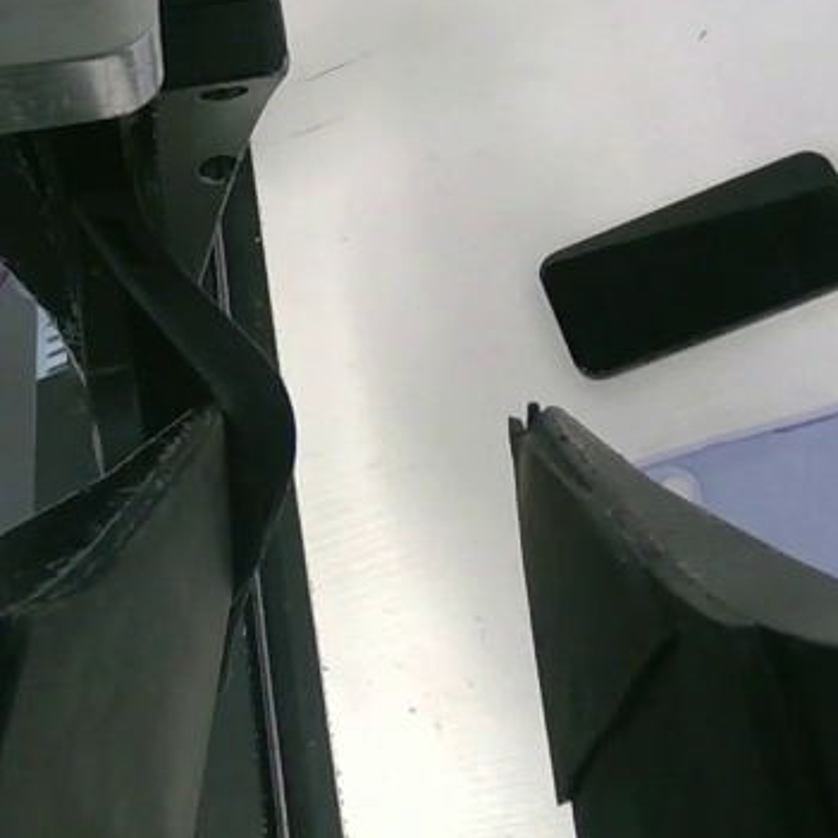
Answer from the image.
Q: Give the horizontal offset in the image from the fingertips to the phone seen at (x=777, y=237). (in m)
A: 0.182 m to the right
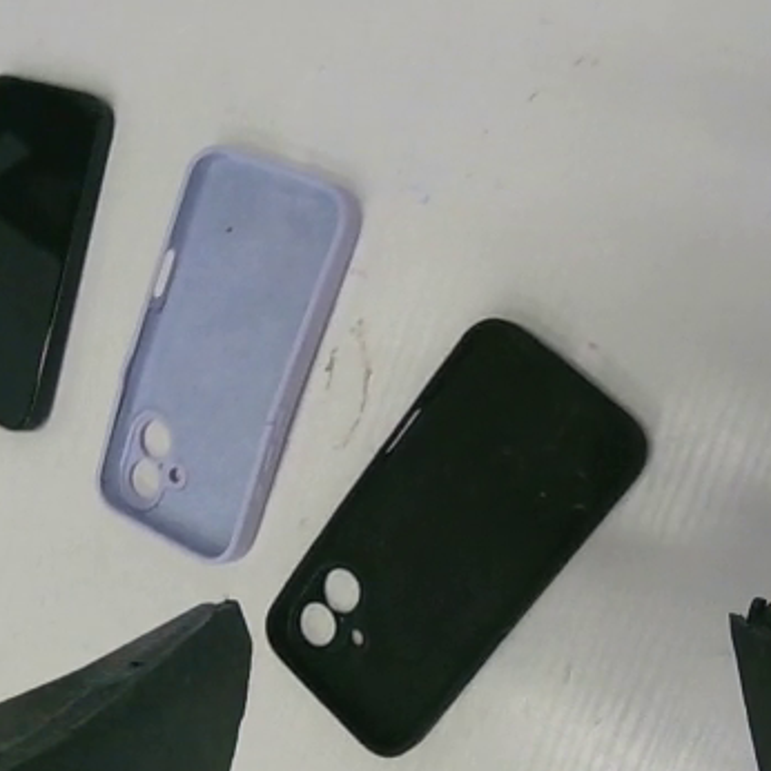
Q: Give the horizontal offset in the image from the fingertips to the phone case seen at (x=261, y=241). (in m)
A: 0.090 m to the left
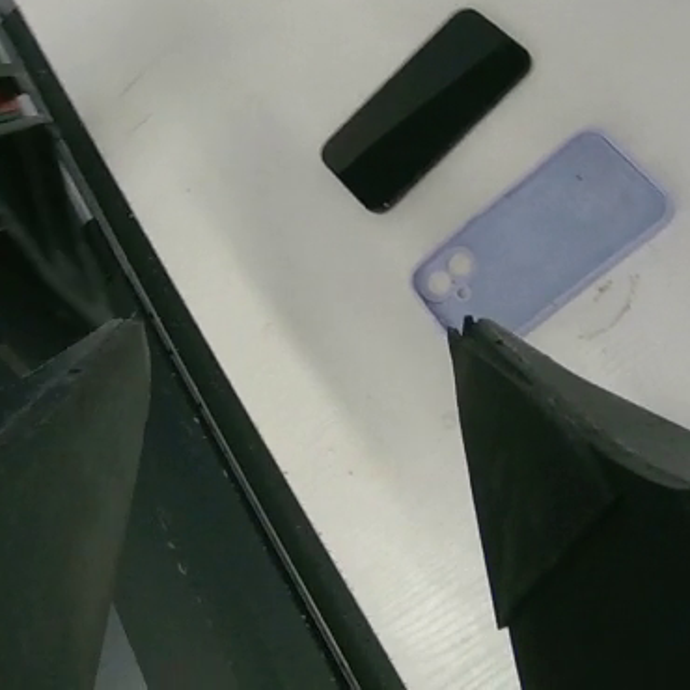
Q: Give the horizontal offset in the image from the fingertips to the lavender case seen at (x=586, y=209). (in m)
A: 0.165 m to the right
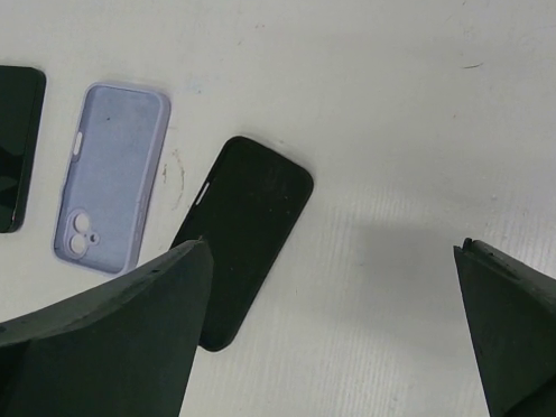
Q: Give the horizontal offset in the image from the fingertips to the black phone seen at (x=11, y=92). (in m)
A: 0.286 m to the left
